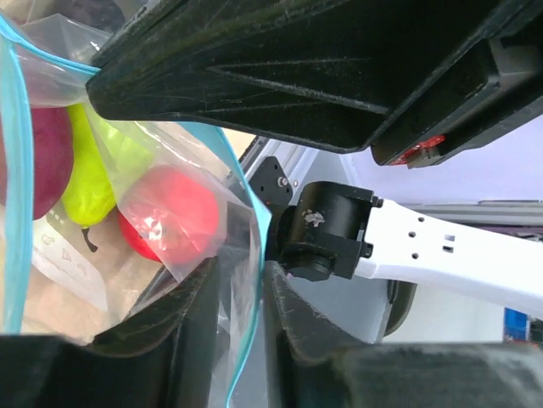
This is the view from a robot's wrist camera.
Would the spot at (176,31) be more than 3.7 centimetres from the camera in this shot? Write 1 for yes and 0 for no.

1

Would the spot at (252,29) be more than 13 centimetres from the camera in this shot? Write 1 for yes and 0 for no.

0

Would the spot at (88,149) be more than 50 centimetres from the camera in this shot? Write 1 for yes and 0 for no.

0

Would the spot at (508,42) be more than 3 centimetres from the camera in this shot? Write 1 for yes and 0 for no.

1

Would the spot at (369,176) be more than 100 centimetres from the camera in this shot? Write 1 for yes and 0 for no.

0

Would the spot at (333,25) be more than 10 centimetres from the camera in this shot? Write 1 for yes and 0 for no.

0

